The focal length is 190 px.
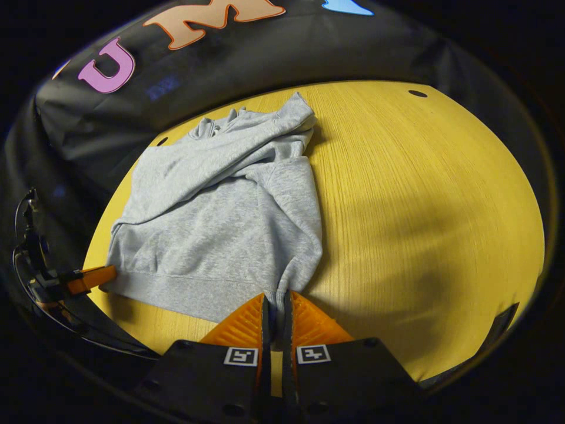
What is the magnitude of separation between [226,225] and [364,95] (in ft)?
1.42

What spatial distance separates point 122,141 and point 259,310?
797 mm

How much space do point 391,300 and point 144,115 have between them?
2.663 feet

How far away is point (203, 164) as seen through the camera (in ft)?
0.84

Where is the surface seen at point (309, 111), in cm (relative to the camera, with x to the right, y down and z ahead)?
(3.6, -14.7, 21.1)

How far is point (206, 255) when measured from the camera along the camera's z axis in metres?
0.20

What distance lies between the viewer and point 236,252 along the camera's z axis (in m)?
0.19

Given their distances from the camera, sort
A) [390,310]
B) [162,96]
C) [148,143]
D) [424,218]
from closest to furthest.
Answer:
[390,310] → [424,218] → [162,96] → [148,143]

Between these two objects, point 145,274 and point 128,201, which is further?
point 128,201

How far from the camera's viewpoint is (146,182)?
1.020 ft

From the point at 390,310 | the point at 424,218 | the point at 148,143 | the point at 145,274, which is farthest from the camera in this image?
the point at 148,143

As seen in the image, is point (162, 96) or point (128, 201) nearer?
point (128, 201)

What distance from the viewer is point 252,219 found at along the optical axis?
210 mm

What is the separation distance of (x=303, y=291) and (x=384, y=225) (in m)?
0.11

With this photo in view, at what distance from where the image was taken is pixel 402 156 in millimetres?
211

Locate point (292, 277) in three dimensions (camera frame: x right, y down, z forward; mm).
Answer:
(9, 63, 151)

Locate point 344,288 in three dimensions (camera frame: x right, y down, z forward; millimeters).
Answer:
(57, 77, 151)

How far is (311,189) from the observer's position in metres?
0.20

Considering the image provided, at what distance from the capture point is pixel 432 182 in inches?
6.99

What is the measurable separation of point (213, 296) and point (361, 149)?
278 mm

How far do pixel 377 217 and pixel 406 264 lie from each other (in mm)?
63

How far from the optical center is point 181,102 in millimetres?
446
